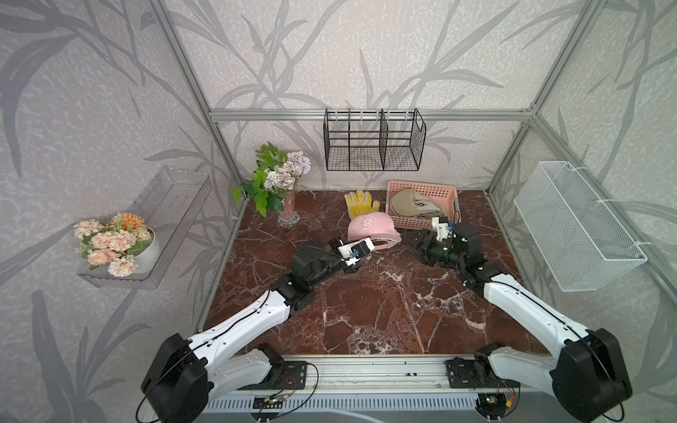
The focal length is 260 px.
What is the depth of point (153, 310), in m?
0.731
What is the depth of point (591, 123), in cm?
75.3
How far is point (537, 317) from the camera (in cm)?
47.6
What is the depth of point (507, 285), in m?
0.551
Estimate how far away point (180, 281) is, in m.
0.843
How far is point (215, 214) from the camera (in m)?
1.044
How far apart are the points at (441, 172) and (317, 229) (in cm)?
63.0
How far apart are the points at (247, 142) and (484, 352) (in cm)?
108.6
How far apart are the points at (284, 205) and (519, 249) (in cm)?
96.1
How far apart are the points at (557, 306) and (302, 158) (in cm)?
101.6
